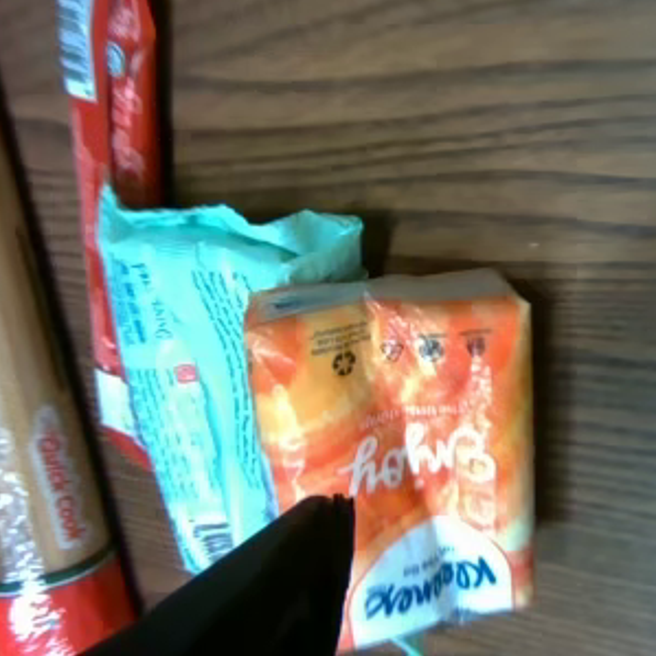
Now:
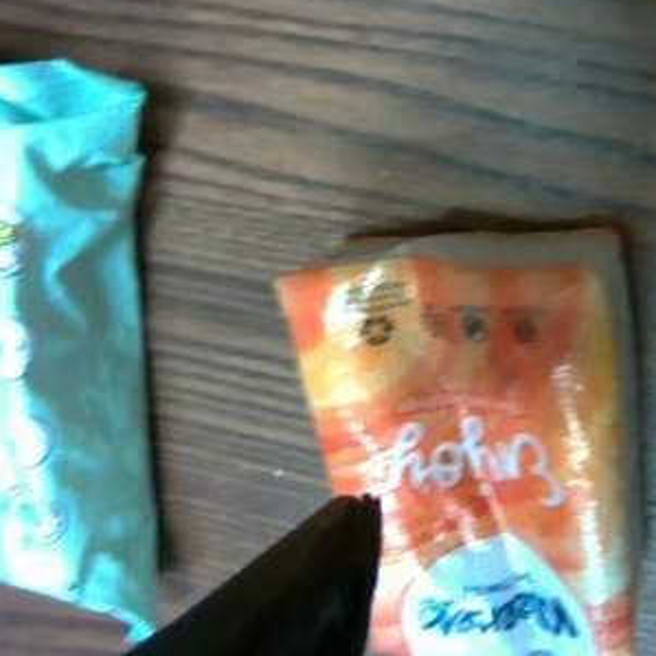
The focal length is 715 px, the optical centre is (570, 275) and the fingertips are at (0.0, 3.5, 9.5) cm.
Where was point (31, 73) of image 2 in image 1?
[291, 223]
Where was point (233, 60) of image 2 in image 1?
[410, 180]
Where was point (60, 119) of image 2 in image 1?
[310, 252]
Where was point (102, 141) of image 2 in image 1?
[338, 262]
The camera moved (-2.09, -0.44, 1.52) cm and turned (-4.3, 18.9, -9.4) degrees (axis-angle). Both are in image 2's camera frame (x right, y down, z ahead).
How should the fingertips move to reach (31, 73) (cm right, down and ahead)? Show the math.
Same point in image 1: (291, 223)
Lens distortion: too large to triangulate
Depth by eye ≈ 10.8 cm
Right of the camera ≈ -8.3 cm
Down from the camera ≈ -3.1 cm
Offset = (right, down, depth) − fingertips = (-8.3, -3.1, 10.8) − (0.0, 3.5, 9.5) = (-8.3, -6.6, 1.3) cm
Between the fingers? no
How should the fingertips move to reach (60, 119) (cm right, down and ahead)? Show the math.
Same point in image 1: (310, 252)
Lens distortion: too large to triangulate
Depth by eye ≈ 10.8 cm
Right of the camera = (x − centre x) × depth / focal length = (60 − 570) × 10.8 / 715 = -7.7 cm
Down from the camera = (y − centre y) × depth / focal length = (119 − 275) × 10.8 / 715 = -2.4 cm
Offset = (right, down, depth) − fingertips = (-7.7, -2.4, 10.8) − (0.0, 3.5, 9.5) = (-7.7, -5.9, 1.3) cm
Between the fingers? no
